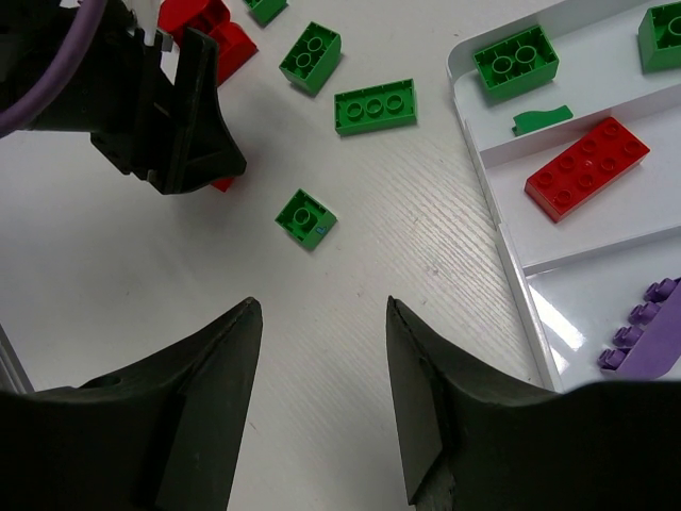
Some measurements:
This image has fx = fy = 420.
Query: In photo terms, if a rope tied to the square green brick seen at (661,26) is pulled rightwards, does the square green brick seen at (661,26) move toward the centre or away from the centre?
Result: Away from the centre.
Query: If a laser pointer held at the small green brick seen at (303,218) put its dot on the square green brick seen at (661,26), in which direction across the image was it shining, left or right?
Result: Right.
Query: In image coordinates where y increases downward, which object has the bigger y value: the small green brick seen at (303,218) or the square green brick seen at (661,26)?
Result: The small green brick.
Query: Were the photo printed and hung upside down on a wall, which of the square green brick seen at (661,26) or the small green brick seen at (303,218) would be seen nearer the ceiling?
Result: The small green brick.
